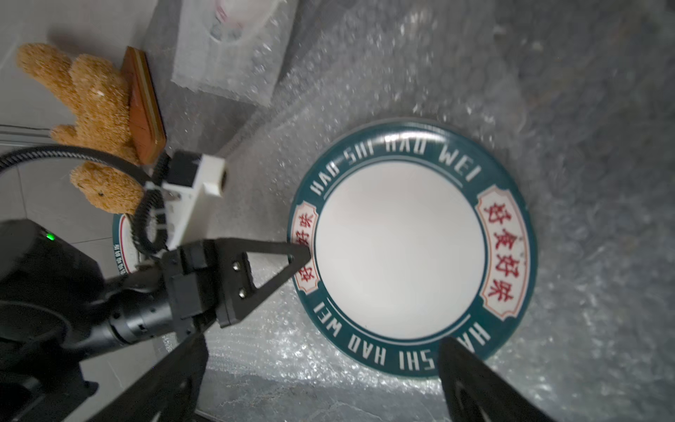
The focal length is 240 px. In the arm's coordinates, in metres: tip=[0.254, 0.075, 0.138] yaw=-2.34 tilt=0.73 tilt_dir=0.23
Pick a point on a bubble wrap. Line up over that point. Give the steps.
Bubble wrap: at (549, 78)
Spot straight below the gripper: (416, 268)
Gap right in the image ≈ 0.071 m
Gap up in the image ≈ 0.120 m
Image right, in the arm's axes = (cos(yaw), sin(yaw)) = (cos(-2.34), sin(-2.34)) = (-0.696, -0.718)
Image up, in the arm's axes = (-sin(yaw), cos(yaw)) = (0.718, -0.696)
Move = gap right × image right + gap up × image up = 0.071 × (-0.696, -0.718) + 0.120 × (0.718, -0.696) = (0.037, -0.134) m
Target = tip + move = (0.254, 0.075) + (0.037, -0.134) = (0.291, -0.059) m
Length of the move = √(0.037² + (-0.134)²) = 0.139 m
Lined up to begin with (within 0.02 m)? 0.139 ≥ 0.02, so no
